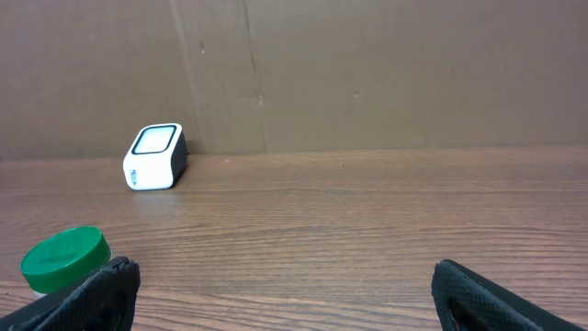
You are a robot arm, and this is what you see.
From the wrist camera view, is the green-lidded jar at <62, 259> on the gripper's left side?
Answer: Yes
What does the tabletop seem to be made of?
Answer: Wood, or a wood-look material
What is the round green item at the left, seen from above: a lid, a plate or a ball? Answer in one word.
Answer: Lid
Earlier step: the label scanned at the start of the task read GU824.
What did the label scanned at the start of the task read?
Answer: The label read GU824.
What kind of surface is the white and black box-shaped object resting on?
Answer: A brown wood-grain tabletop
